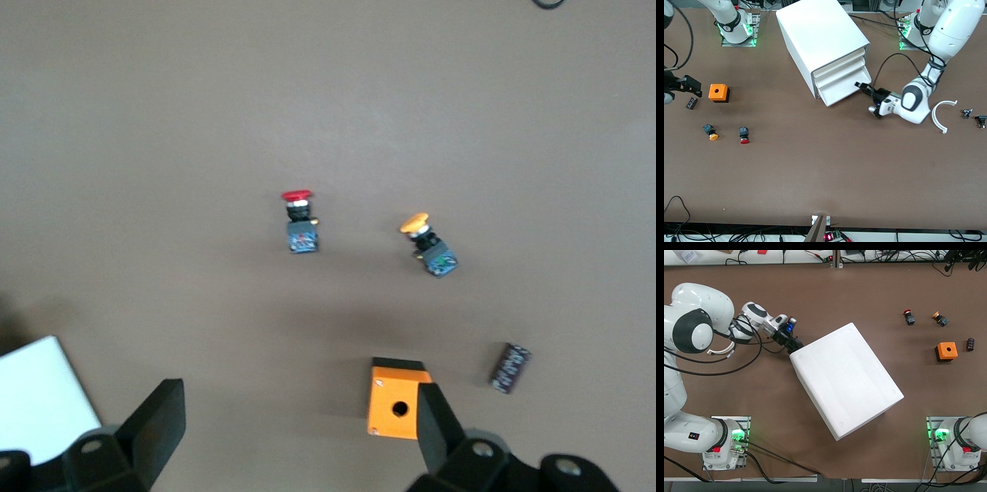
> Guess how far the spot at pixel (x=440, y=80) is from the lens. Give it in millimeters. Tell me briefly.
Looks like 488 mm.
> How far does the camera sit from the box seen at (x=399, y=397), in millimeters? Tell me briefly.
Looks like 492 mm.
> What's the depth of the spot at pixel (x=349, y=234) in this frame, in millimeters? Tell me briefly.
Depth: 524 mm.
